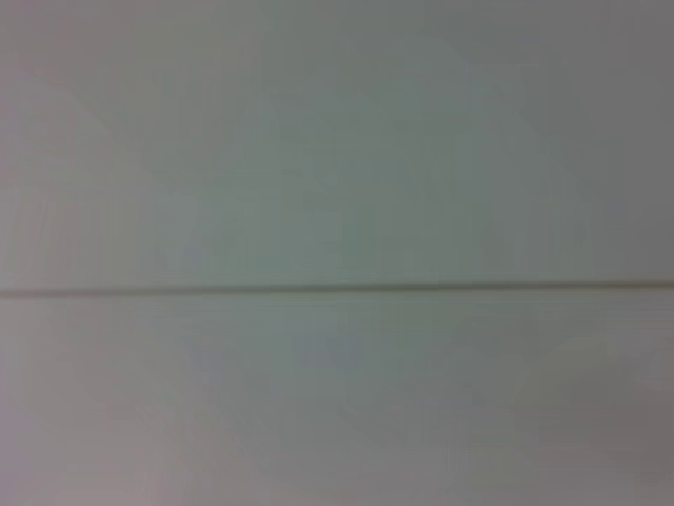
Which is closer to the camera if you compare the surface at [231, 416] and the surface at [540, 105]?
surface at [540, 105]
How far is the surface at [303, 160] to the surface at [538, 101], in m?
0.123
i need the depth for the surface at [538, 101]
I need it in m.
0.299
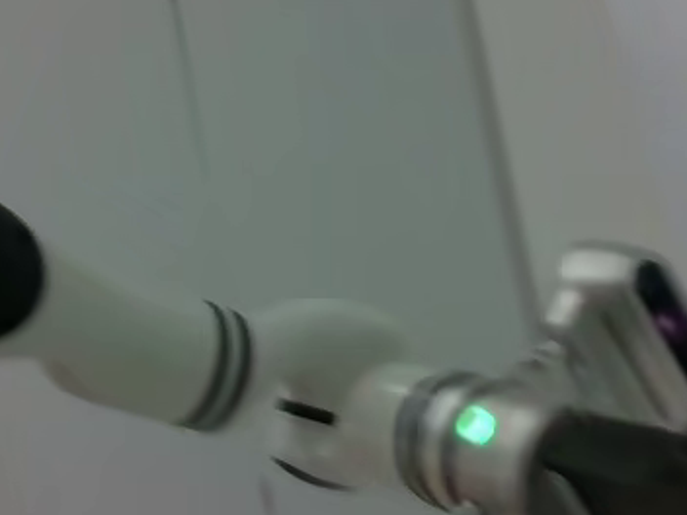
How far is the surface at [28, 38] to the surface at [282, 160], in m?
0.379
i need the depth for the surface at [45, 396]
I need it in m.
1.495
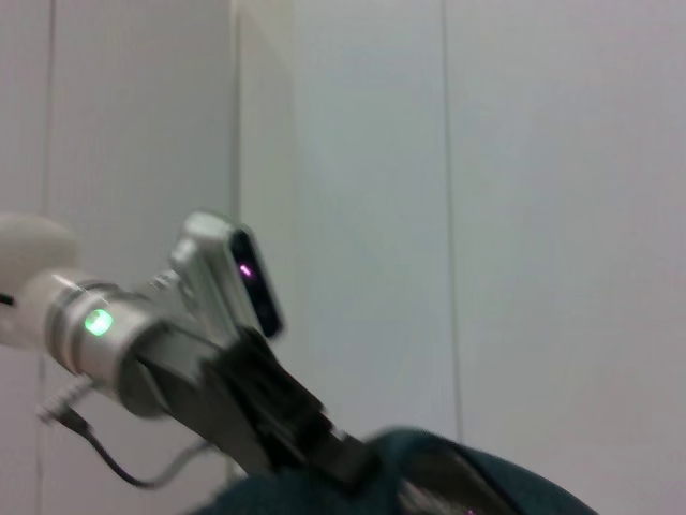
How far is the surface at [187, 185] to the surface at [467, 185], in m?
0.799
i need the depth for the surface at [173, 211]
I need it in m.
1.284
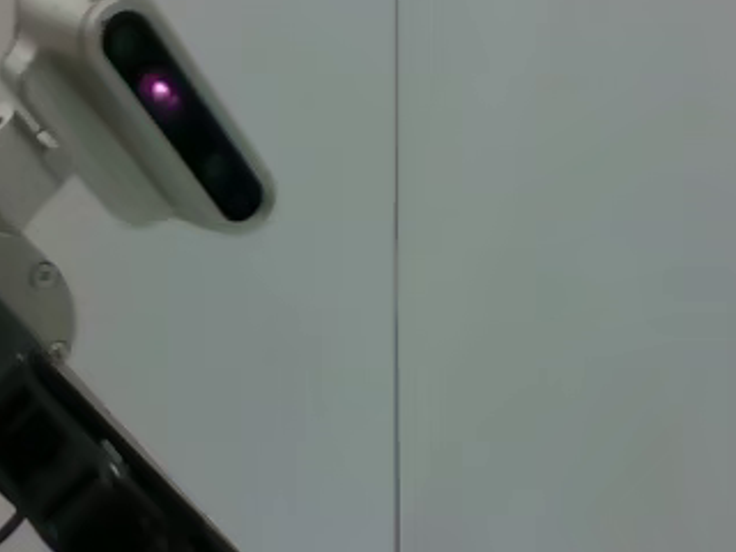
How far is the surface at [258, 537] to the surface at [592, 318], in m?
0.292
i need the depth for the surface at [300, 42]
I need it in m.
0.831
